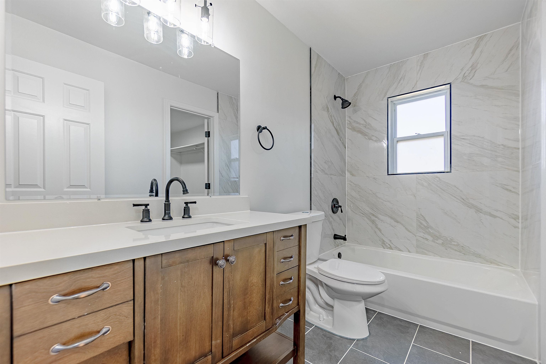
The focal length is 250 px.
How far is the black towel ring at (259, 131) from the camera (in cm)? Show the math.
Opposite edges: (265, 126), (267, 150)
Physical size ≈ 18.7 cm
Apparent size = √((267 − 265)² + (150 − 126)²) = 24 px
Distance = focal length × physical size / apparent size = 250 × 18.7 / 24 = 194.8 cm
